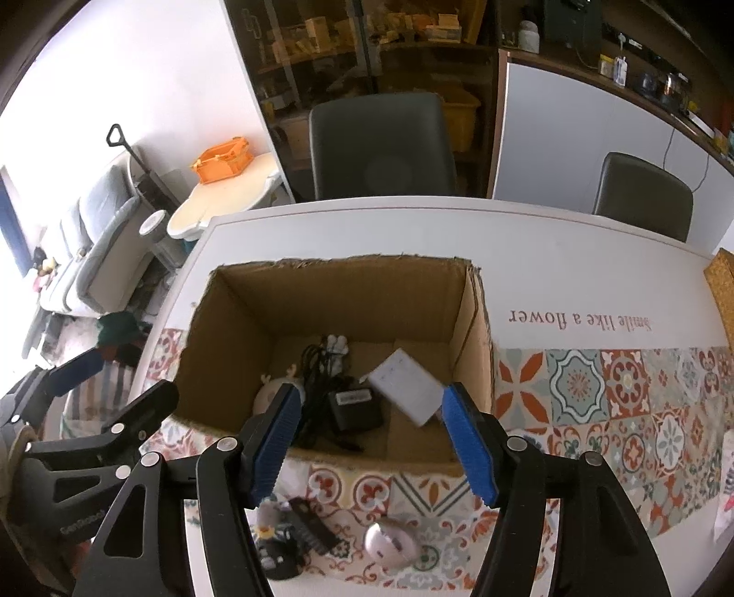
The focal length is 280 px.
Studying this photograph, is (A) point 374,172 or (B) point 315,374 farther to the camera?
(A) point 374,172

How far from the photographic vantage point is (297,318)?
0.304 m

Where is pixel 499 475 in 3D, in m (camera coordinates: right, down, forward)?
(0.036, 0.045, 0.066)

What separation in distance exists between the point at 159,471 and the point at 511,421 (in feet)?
1.040

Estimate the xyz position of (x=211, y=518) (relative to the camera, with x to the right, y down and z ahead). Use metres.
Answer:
(-0.037, 0.046, 0.045)

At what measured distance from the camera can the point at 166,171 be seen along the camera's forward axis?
1.328 metres

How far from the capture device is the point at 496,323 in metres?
0.339

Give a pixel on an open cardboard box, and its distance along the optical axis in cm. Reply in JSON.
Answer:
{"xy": [229, 321], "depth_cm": 26.0}

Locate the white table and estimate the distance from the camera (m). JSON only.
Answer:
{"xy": [573, 256], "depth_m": 0.375}

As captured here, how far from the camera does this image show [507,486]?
2.42 inches

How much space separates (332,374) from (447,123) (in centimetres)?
100.0

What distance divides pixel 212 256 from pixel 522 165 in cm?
95.4

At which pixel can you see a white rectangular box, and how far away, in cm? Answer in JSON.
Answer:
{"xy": [405, 387], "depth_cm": 28.3}

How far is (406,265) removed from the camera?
214 mm

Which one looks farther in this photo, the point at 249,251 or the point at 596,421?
the point at 249,251

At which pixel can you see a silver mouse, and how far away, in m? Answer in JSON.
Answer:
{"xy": [390, 542], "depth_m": 0.204}

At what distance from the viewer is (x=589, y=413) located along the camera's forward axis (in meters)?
0.256

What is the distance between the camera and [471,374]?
212 millimetres

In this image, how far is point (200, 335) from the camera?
217 mm

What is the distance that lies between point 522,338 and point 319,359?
0.250 m

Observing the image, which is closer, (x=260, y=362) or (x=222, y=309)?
(x=222, y=309)
